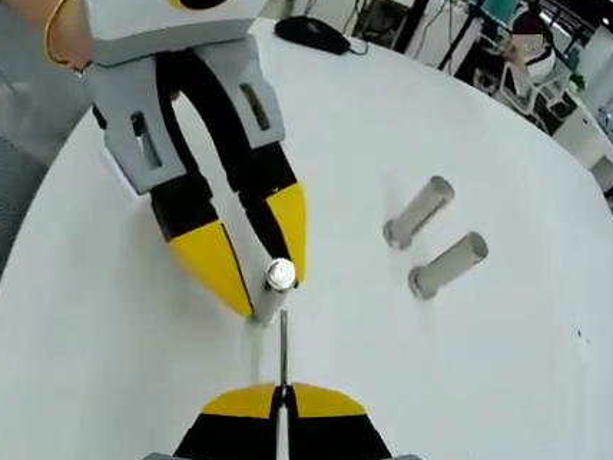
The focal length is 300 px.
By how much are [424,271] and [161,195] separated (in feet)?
0.571

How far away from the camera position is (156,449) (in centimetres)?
11.5

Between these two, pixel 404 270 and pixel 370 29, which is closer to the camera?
pixel 404 270

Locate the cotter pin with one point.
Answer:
[284, 347]

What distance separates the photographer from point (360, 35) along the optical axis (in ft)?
6.636

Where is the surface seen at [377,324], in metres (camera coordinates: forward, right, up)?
(0.189, 0.047, -0.061)

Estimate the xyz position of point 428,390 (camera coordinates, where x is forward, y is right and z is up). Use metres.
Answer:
(0.174, 0.086, -0.106)

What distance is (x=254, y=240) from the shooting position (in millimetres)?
196

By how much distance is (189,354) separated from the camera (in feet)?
0.486

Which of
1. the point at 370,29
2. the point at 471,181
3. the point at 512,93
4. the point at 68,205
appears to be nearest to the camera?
the point at 68,205

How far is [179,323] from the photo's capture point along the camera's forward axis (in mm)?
155

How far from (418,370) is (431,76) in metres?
0.467

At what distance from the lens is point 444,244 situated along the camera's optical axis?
244mm

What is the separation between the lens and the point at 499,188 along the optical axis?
0.325 meters

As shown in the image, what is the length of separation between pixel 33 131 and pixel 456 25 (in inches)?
81.79

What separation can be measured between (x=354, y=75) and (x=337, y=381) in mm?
353

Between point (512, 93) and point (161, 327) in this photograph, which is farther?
point (512, 93)

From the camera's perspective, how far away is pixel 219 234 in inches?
4.65
